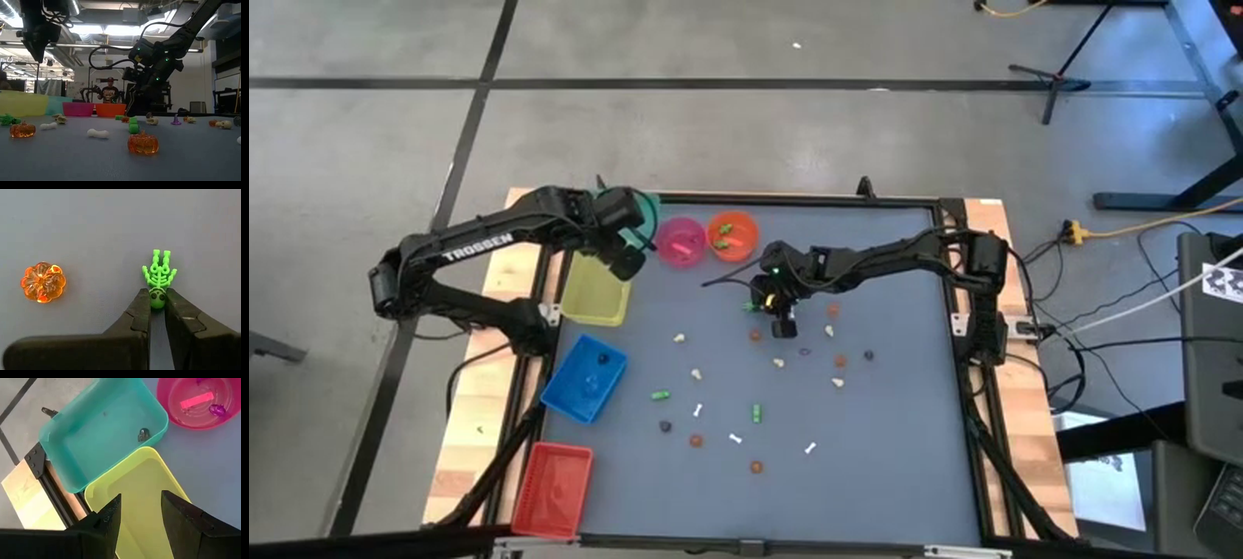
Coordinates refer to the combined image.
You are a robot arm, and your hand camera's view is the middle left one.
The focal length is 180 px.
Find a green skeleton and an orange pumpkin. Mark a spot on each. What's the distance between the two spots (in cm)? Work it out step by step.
Green skeleton: pixel (157, 276), depth ≈ 10.4 cm
Orange pumpkin: pixel (44, 281), depth ≈ 9.7 cm
Difference across the image ≈ 6.2 cm
Depth difference = 10.4 - 9.7 = 0.7 cm
Straight-line distance = √(difference across the image² + depth difference²) = √(6.2² + 0.7²) = 6.2 cm
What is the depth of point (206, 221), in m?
0.122
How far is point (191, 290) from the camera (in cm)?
10.9
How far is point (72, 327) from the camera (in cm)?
9.9
